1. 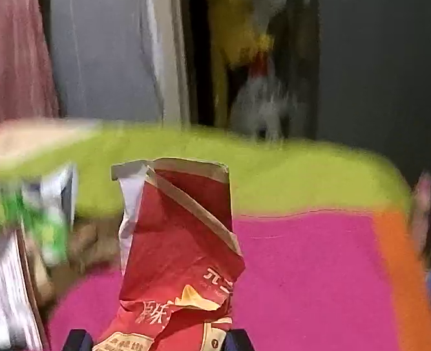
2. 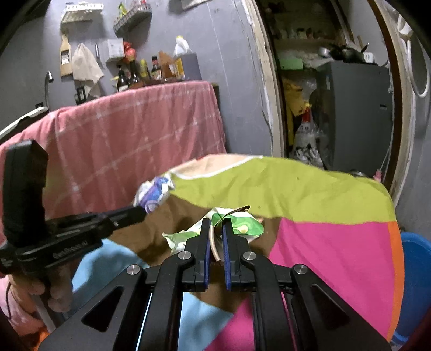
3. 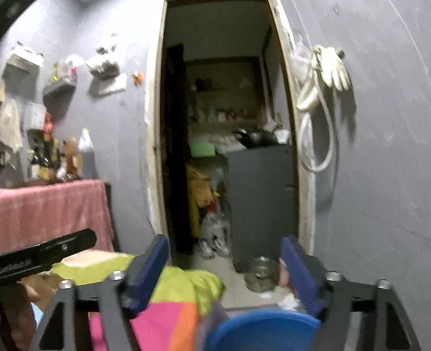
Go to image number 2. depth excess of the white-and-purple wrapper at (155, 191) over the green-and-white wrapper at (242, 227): 4 cm
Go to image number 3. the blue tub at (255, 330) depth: 34 cm
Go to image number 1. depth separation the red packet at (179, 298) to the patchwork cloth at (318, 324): 6 cm
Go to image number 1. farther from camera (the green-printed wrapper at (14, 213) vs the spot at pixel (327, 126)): The spot at pixel (327, 126)
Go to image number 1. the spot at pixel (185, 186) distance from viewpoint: 12 cm
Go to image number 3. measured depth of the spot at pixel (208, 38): 163 cm
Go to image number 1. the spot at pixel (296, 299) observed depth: 19 cm
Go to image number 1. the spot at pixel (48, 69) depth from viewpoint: 71 cm
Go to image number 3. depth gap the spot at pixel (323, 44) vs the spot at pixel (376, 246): 20 cm
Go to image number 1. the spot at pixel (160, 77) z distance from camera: 79 cm
